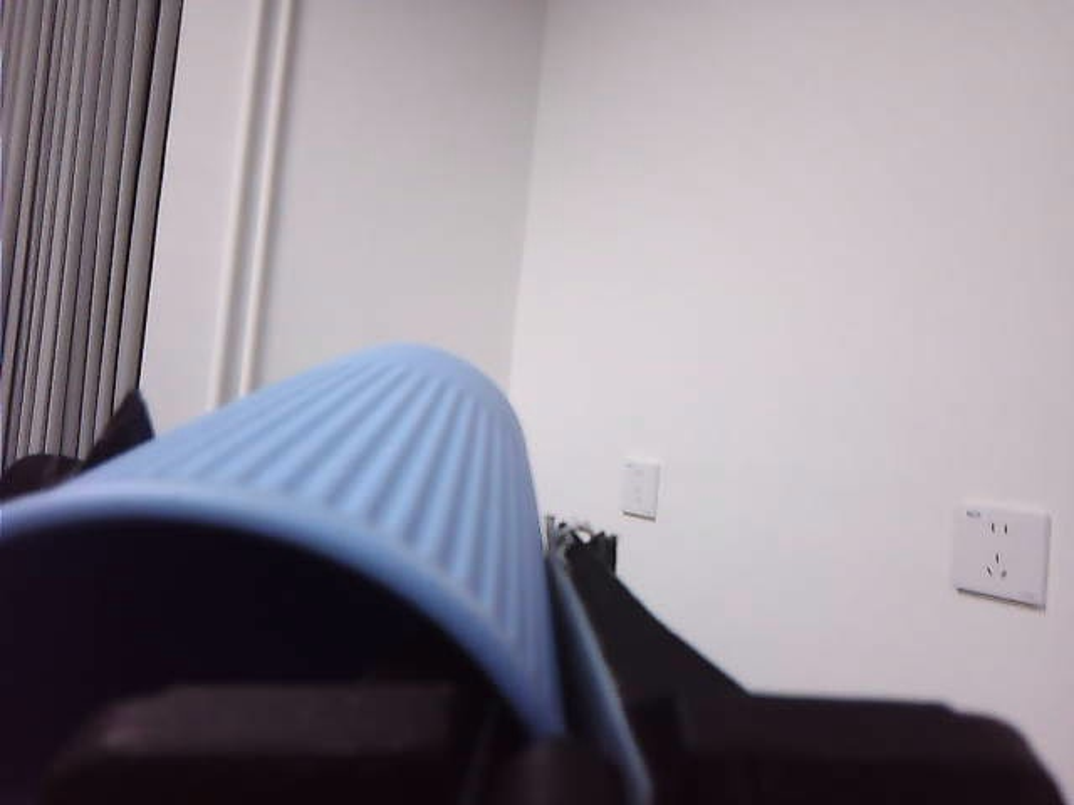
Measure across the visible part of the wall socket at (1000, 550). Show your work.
Actual size ≈ 9.4 cm
Endpoints: (997, 600), (1003, 504)
Size in the image = sqrt((1003 - 997)^2 + (600 - 504)^2) = 96 px
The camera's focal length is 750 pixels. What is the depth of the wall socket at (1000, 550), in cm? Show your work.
Depth = focal length * actual size / size in the image = 750 * 9.4 / 96 = 73.4 cm
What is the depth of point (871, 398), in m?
0.894
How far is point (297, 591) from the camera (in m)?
0.151
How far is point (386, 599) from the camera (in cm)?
15.5
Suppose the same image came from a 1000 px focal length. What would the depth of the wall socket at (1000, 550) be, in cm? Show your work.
Depth = focal length * actual size / size in the image = 1000 * 9.4 / 96 = 97.9 cm
